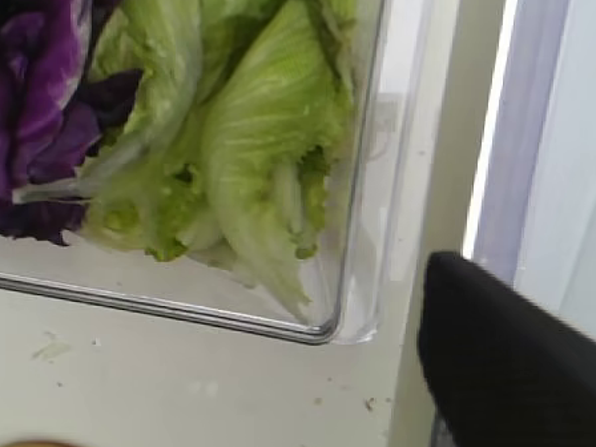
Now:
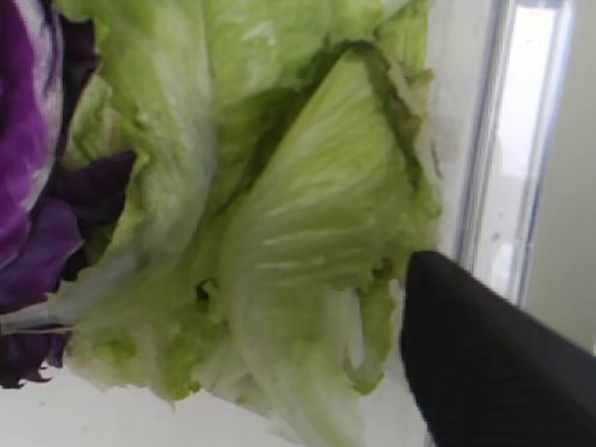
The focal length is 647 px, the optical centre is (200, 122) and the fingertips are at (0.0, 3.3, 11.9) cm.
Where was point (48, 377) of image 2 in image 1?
[68, 242]
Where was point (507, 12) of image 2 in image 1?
out of view
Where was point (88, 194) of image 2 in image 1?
[105, 101]
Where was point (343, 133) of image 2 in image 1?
[289, 48]
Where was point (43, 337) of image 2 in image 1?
[67, 206]
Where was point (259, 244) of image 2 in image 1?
[227, 125]
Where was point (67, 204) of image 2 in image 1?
[89, 106]
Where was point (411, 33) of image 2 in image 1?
out of view
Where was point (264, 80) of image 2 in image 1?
[236, 7]
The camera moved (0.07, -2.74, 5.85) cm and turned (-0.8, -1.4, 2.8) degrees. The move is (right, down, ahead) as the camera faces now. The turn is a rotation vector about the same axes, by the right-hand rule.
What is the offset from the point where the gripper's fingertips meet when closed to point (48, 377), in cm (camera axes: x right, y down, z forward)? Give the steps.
Same point in image 1: (68, 242)
Lens distortion: small
With the camera's turn undone = (68, 242) rotated by (0.8, 1.4, -2.8) degrees = (90, 238)
Parallax in y = 238 - 377 = -139 px
Pixels from centre = 238 - 122 = 116 px
Depth = (focal length * move down - pixels from centre * move ahead) / parallax = (647 * (-2.74) - 116 * 5.85) / (-139) = (-1772.78 - 678.6) / (-139) = -2451.38 / (-139) = 17.6 cm
Right of the camera = (x - centre x) * depth / focal length = (48 - 200) * 17.6 / 647 = -4.1 cm
Down from the camera = (y - centre y) * depth / focal length = (377 - 122) * 17.6 / 647 = 6.9 cm
From the fingertips = (right, down, depth) - fingertips = (-4.1, 6.9, 17.6) - (0.0, 3.3, 11.9) = (-4.1, 3.6, 5.7) cm
Would closing now pinch that exact spot? no
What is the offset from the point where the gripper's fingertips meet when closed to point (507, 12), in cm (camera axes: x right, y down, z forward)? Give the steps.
Same point in image 1: out of view, so can't triangulate
Estimated depth: about 11.6 cm
Right of the camera = (x - centre x) * depth / focal length = (507 - 200) * 11.6 / 647 = 5.5 cm
Down from the camera = (y - centre y) * depth / focal length = (12 - 122) * 11.6 / 647 = -2.0 cm
From the fingertips = (right, down, depth) - fingertips = (5.5, -2.0, 11.6) - (0.0, 3.3, 11.9) = (5.5, -5.3, -0.3) cm
Would closing now pinch that exact spot? no
